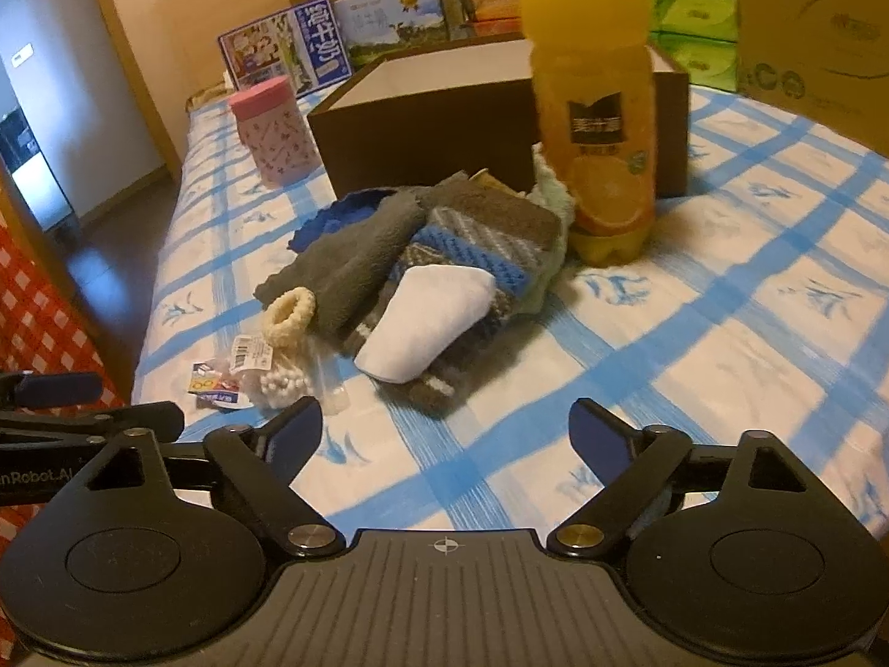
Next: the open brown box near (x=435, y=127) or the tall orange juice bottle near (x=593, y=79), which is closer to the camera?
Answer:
the tall orange juice bottle
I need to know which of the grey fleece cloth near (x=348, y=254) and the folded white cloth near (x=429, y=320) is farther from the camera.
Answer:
the grey fleece cloth
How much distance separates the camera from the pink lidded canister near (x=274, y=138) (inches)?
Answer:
21.4 inches
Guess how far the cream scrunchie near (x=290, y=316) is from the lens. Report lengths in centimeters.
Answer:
30.0 centimeters
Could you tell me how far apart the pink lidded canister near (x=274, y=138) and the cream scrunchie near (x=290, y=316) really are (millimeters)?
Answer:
346 millimeters
